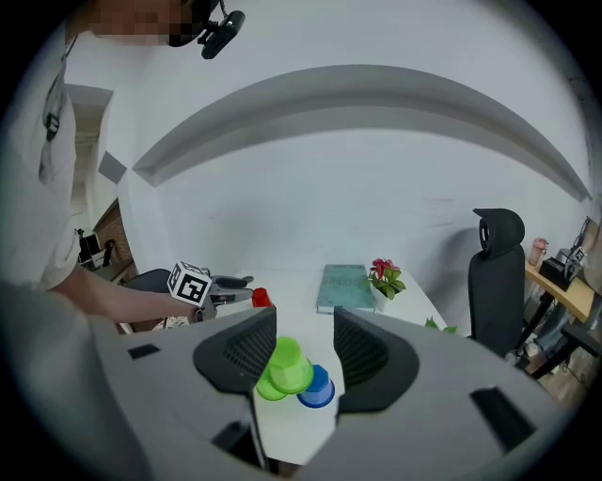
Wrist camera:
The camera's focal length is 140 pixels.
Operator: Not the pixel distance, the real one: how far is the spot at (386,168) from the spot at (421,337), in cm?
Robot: Approximately 55.6 centimeters.
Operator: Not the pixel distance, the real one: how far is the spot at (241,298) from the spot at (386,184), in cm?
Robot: Approximately 59.5 centimeters.
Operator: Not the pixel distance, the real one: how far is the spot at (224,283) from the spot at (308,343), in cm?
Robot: Approximately 27.9 centimeters.
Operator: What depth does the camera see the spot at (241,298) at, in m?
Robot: The camera is 0.323 meters from the spot at (241,298).
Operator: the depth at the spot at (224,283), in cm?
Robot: It's 36.2 centimeters away.
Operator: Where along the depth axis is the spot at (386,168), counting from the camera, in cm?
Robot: 45.0 centimeters or so.
